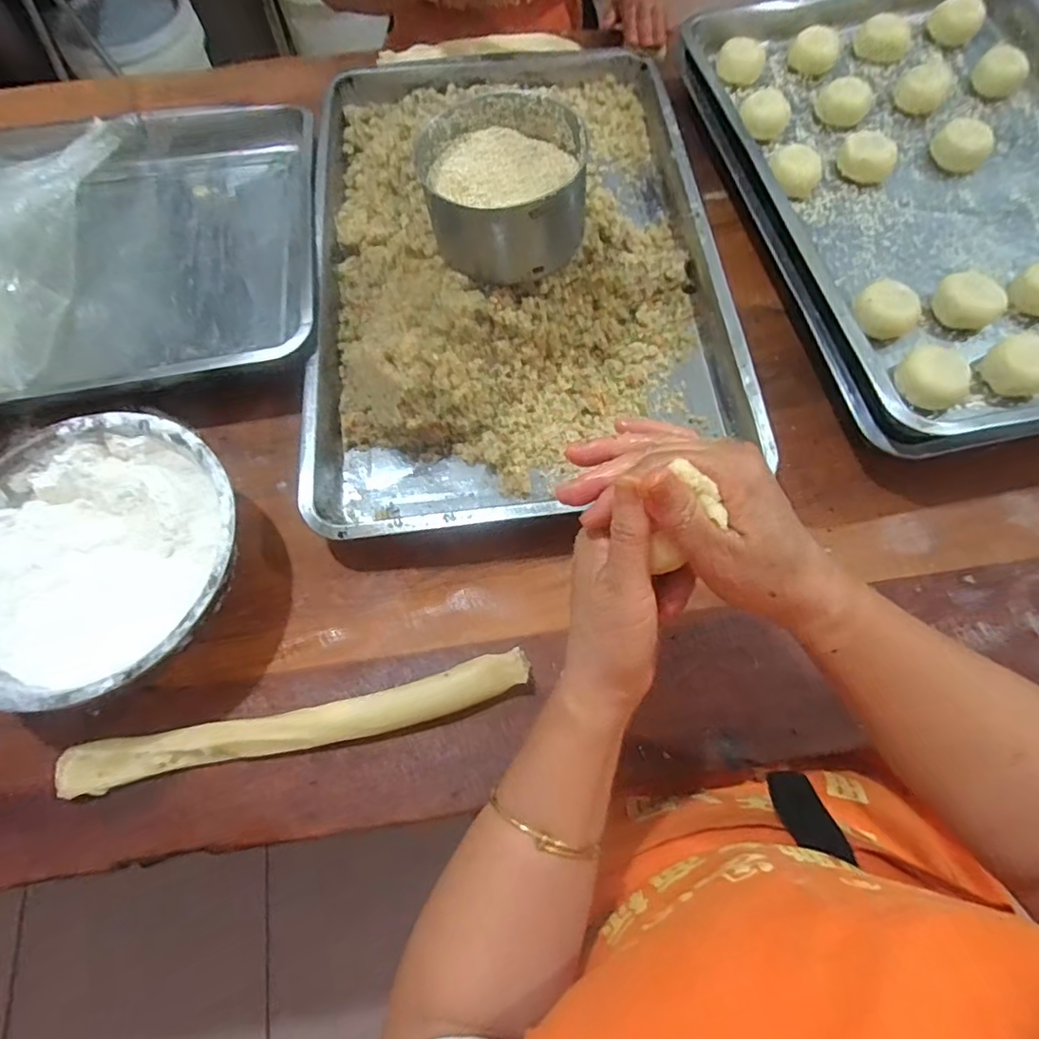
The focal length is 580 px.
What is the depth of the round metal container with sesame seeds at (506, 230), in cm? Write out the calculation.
Opposite edges: (500, 91), (500, 286)
Physical size ≈ 16.6 cm
Size in pixels = 286 − 91 = 195 px
Distance from the camera = focal length × physical size ÷ size in pixels = 580 × 16.6 ÷ 195 = 49.4 cm
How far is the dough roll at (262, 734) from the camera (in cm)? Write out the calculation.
Opposite edges: (55, 780), (529, 675)
Physical size ≈ 36.5 cm
Size in pixels = √((529 − 55)² + (780 − 675)²) = 485 px
Distance from the camera = focal length × physical size ÷ size in pixels = 580 × 36.5 ÷ 485 = 43.6 cm
